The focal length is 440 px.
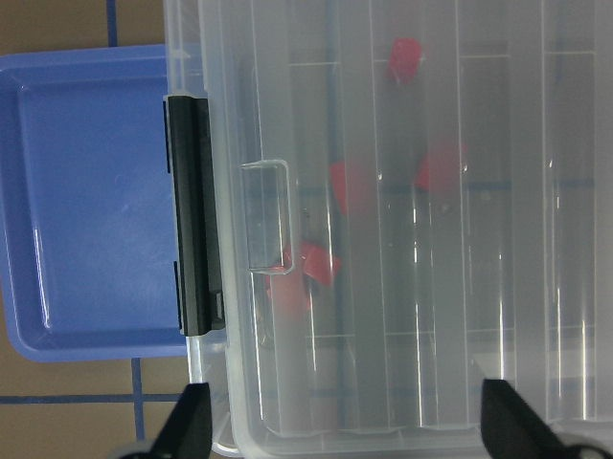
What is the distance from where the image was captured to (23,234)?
0.49 metres

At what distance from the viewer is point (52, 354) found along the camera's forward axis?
492 mm

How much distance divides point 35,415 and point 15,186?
271 millimetres

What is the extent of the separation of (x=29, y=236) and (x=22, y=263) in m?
0.03

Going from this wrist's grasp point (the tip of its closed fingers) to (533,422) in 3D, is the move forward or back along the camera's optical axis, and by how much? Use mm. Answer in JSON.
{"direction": "back", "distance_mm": 44}

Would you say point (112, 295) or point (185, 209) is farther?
point (112, 295)

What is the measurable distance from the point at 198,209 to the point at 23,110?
1.026 ft

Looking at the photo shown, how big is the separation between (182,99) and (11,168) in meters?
0.29

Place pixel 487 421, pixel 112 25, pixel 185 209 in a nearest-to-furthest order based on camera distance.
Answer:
pixel 487 421, pixel 185 209, pixel 112 25

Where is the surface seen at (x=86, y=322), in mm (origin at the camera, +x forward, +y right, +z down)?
(509, -255, 105)

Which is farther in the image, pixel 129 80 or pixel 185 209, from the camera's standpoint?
pixel 129 80

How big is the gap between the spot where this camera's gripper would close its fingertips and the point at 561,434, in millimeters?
194

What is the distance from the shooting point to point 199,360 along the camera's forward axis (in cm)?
32.3

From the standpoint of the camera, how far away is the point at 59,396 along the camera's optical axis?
20.53 inches

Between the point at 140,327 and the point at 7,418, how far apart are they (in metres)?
0.20

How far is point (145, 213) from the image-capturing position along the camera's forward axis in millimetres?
497

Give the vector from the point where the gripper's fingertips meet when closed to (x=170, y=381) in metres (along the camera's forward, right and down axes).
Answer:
(0.356, -0.174, 0.117)

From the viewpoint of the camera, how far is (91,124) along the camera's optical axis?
19.24 inches

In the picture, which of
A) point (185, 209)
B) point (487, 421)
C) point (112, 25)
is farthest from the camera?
point (112, 25)

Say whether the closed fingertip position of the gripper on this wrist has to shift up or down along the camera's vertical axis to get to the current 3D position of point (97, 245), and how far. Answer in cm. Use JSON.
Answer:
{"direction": "up", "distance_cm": 4.2}

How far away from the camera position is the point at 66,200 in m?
0.50

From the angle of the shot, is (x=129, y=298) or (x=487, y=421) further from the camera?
(x=129, y=298)

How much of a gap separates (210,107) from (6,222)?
342 mm

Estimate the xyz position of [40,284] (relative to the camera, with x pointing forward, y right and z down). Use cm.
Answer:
(50.5, -30.6, 6.1)

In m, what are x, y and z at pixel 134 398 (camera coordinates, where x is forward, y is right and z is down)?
(0.519, -0.204, 0.196)

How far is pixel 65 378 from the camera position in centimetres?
51.9

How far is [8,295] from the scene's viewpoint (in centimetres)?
48.4
